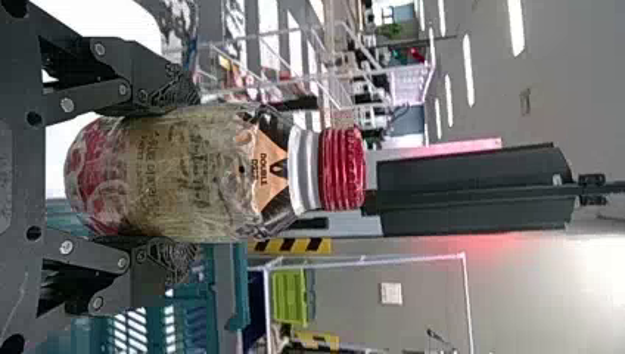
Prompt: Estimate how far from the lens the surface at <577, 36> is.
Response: About 2.65 m

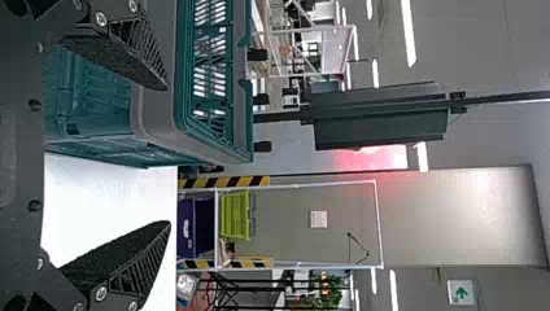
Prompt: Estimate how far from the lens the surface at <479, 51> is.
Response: About 2.67 m

